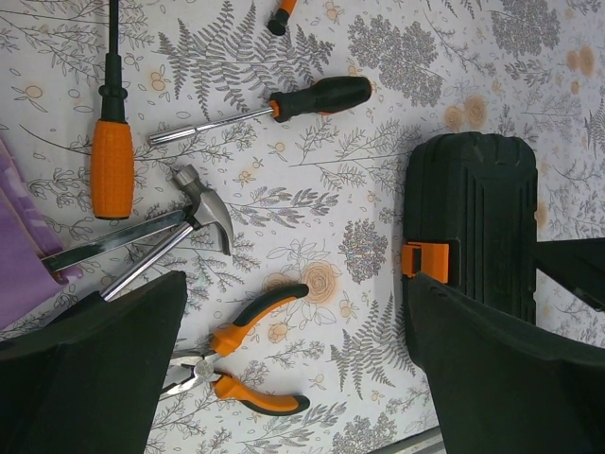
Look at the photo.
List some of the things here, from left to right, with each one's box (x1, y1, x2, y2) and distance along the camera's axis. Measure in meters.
1. purple cloth: [0, 141, 81, 329], 0.210 m
2. metal strip: [42, 208, 188, 273], 0.228 m
3. orange and black screwdriver: [91, 0, 134, 219], 0.233 m
4. claw hammer: [101, 165, 233, 301], 0.273 m
5. orange and black screwdriver: [147, 77, 372, 146], 0.308 m
6. orange and black pliers: [160, 284, 310, 416], 0.281 m
7. orange and black screwdriver: [268, 0, 297, 36], 0.305 m
8. black plastic tool case: [404, 132, 537, 323], 0.340 m

